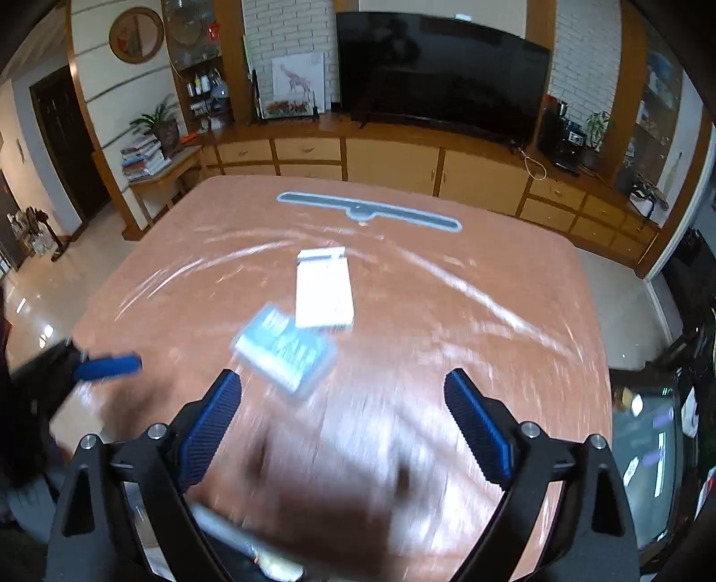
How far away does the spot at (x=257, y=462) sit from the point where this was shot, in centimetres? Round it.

~18 centimeters

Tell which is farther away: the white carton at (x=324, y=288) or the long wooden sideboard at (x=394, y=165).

The long wooden sideboard

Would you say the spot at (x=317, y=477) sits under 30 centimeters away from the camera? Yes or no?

Yes

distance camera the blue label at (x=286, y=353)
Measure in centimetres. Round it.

~21 centimeters

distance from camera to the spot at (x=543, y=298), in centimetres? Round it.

~26 centimeters

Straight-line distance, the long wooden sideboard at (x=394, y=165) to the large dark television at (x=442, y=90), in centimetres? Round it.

~57 centimeters

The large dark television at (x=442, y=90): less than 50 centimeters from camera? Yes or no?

No

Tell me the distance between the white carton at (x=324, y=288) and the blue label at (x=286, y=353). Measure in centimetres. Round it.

~8 centimeters

